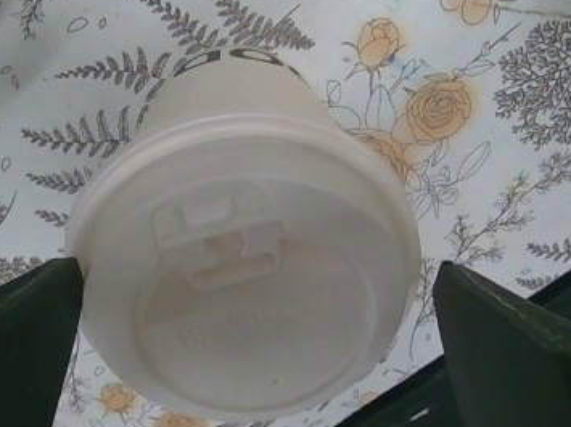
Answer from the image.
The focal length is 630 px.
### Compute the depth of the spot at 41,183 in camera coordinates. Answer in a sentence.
The range from the camera to the spot at 41,183 is 0.260 meters.

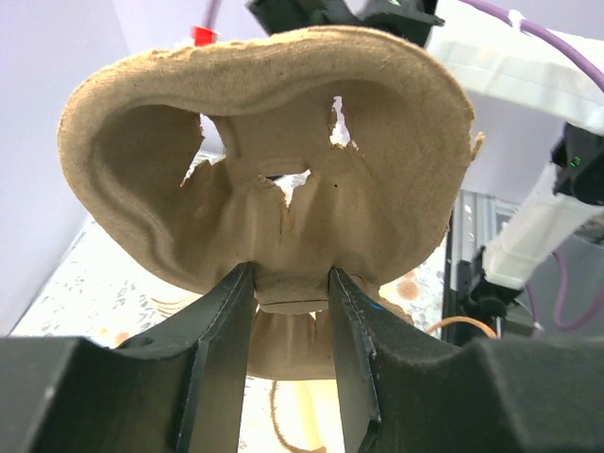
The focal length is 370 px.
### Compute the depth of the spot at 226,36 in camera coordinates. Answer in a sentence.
The range from the camera to the spot at 226,36 is 0.702 meters.

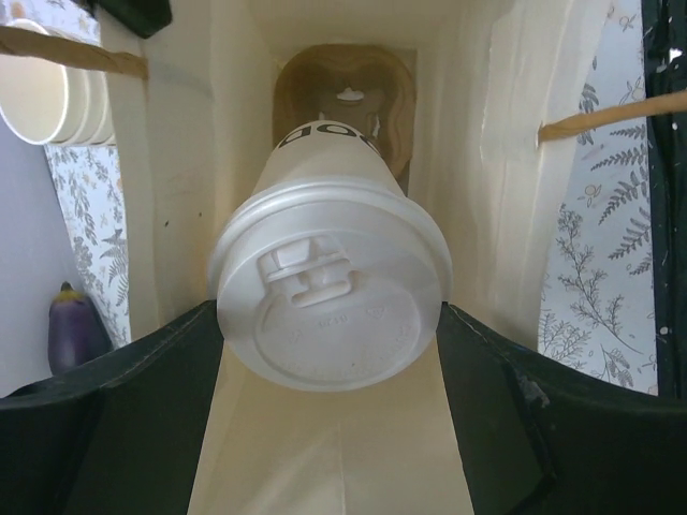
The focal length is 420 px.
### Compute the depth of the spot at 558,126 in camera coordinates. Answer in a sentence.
The range from the camera to the spot at 558,126 is 0.115 meters.

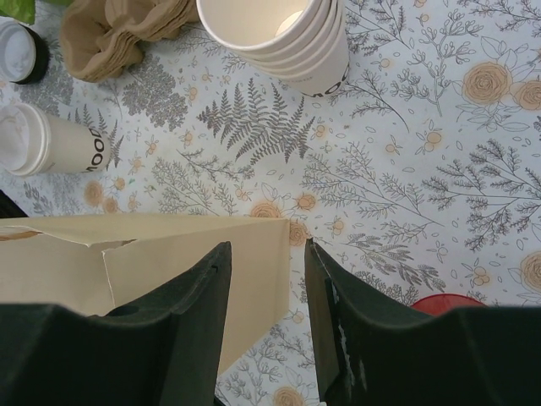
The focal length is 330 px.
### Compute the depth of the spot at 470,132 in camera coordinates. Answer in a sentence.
The range from the camera to the spot at 470,132 is 0.318 meters.

